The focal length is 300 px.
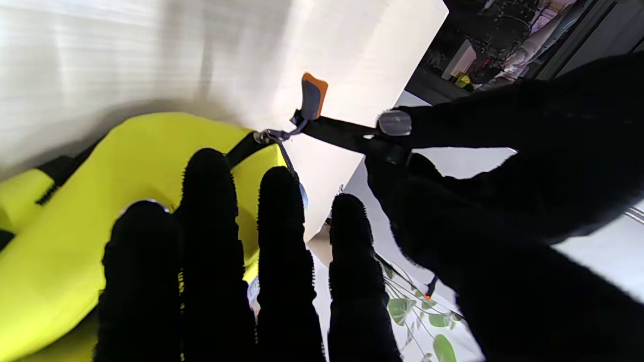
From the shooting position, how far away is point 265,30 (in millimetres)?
202

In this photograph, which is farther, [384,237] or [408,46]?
[384,237]

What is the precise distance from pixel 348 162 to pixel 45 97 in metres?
0.554

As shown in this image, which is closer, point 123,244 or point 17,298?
point 123,244

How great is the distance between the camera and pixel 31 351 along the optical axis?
116mm

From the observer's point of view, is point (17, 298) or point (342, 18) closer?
point (17, 298)

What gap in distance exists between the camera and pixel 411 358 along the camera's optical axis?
0.803m

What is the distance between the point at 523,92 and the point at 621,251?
40.91 inches

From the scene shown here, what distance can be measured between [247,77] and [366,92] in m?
0.304

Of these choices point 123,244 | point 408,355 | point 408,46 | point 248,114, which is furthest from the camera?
point 408,355

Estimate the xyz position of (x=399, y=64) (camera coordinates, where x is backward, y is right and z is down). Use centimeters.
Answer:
(-55.2, 14.2, -21.4)

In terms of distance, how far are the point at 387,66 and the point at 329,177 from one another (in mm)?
221

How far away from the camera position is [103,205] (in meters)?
0.128

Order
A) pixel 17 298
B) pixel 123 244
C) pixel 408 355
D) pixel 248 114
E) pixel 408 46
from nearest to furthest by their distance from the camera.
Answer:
pixel 123 244, pixel 17 298, pixel 248 114, pixel 408 46, pixel 408 355

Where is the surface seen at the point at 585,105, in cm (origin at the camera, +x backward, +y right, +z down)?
(-12.5, 10.7, -3.1)

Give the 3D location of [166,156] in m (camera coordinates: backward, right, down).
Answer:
(-0.152, -0.082, -0.013)

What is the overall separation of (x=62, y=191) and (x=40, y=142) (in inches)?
0.92

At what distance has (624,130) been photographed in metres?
0.122

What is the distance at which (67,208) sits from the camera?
119 mm

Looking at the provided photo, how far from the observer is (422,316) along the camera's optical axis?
914mm

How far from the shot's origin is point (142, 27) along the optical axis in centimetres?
13.1

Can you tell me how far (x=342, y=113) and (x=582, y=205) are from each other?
34.1 cm

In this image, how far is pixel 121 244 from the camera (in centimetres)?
6.9
